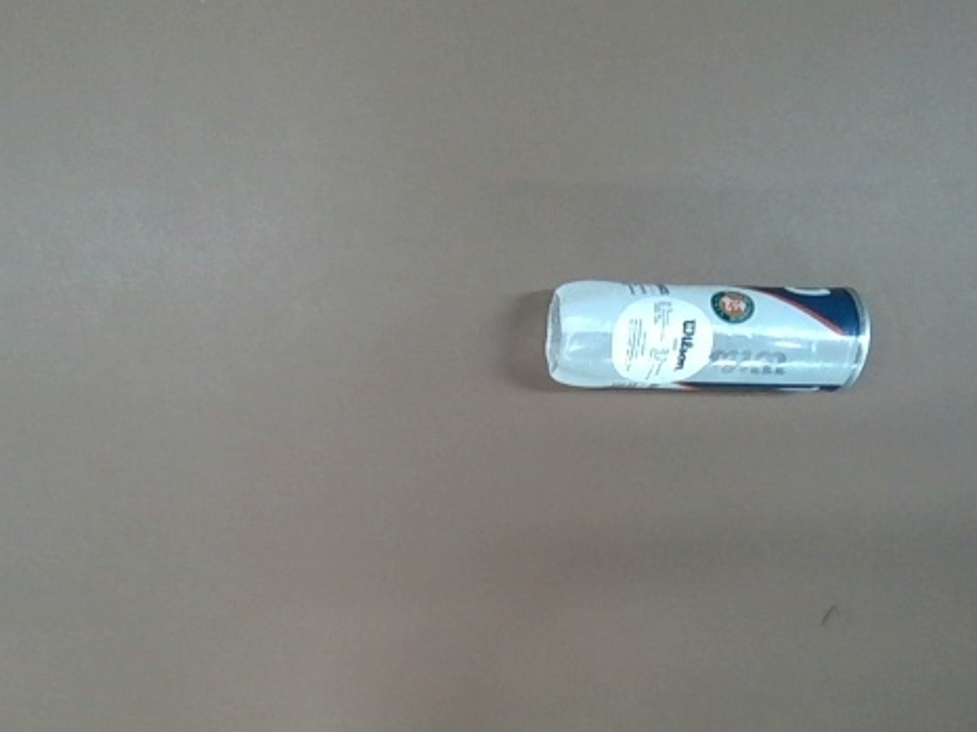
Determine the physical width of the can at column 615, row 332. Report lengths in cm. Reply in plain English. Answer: To fit around the can at column 615, row 332, the fingers should spread 7.1 centimeters.
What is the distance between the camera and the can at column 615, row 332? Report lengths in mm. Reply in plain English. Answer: The z-distance from the camera to the can at column 615, row 332 is 548 millimeters.
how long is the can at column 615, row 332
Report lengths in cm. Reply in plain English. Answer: The longest visible dimension of the can at column 615, row 332 is 22.4 centimeters.
